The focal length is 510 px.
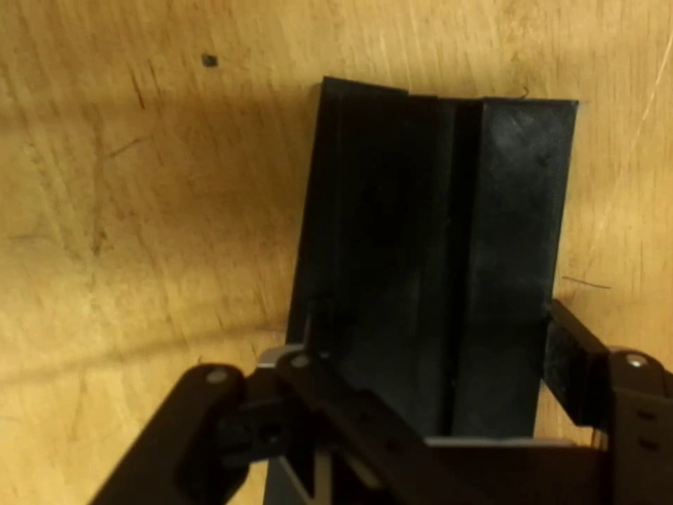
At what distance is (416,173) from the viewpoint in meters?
0.141

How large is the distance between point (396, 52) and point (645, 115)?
0.285 feet

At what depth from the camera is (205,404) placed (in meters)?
0.104

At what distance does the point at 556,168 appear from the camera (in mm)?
140

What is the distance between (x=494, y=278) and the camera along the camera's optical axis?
14.6 centimetres

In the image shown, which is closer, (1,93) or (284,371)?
(284,371)

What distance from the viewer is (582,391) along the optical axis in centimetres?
13.1

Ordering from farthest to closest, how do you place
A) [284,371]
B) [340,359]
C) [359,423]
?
1. [340,359]
2. [284,371]
3. [359,423]

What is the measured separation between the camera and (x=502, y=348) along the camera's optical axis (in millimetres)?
151

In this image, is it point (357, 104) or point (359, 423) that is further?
point (357, 104)

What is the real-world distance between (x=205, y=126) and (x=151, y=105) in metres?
0.017

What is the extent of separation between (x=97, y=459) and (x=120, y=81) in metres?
0.133

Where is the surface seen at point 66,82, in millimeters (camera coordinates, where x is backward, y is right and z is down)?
(-158, -82, -52)

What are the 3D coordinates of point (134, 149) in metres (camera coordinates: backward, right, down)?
(-0.164, -0.064, -0.033)

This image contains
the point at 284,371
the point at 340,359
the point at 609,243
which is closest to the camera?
the point at 284,371

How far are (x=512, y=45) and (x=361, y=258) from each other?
86mm

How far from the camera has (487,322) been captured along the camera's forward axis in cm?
14.8

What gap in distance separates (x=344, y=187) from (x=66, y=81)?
0.304 feet

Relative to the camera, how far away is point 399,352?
0.151 m

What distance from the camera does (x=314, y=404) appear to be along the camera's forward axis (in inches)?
3.94

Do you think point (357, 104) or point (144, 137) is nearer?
point (357, 104)

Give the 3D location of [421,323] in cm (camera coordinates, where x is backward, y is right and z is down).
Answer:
(-15.1, 2.5, 2.1)

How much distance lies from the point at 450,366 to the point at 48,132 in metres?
0.143
